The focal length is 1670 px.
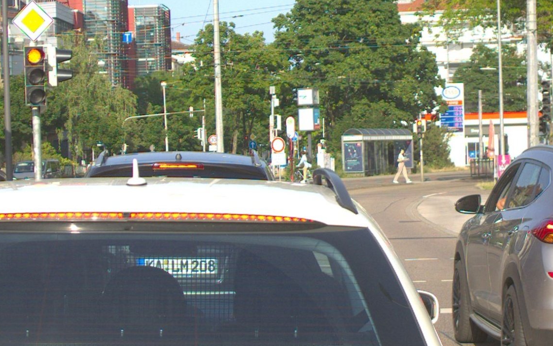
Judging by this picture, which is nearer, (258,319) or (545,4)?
(258,319)

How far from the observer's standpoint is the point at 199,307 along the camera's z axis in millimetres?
3712

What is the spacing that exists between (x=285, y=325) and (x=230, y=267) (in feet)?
0.57

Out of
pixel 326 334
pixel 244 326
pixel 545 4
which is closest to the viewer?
pixel 326 334

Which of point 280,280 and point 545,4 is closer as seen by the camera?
point 280,280

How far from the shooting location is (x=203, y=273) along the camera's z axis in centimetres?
358

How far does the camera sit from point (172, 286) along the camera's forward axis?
3525 millimetres

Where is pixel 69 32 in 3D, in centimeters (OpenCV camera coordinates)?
(-285, -192, 2284)

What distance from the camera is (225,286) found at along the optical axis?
3517mm

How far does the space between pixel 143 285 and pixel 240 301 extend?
0.32 metres

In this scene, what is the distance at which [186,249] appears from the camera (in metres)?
3.75

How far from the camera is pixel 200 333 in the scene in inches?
144

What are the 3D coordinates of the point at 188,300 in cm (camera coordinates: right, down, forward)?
(-19, 28, 364)

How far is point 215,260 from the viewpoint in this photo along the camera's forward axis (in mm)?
3563

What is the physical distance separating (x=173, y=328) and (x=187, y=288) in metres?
0.16

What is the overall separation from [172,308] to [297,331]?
368 millimetres

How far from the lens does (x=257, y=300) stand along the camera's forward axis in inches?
141

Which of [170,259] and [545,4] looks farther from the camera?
[545,4]

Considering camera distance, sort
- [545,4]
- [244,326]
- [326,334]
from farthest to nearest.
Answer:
[545,4] > [244,326] > [326,334]

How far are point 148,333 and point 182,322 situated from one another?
349 mm

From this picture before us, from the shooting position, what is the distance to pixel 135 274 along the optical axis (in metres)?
3.65

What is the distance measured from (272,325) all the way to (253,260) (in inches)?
8.5

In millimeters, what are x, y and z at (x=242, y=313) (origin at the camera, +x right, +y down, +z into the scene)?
(-71, 298, 3568)
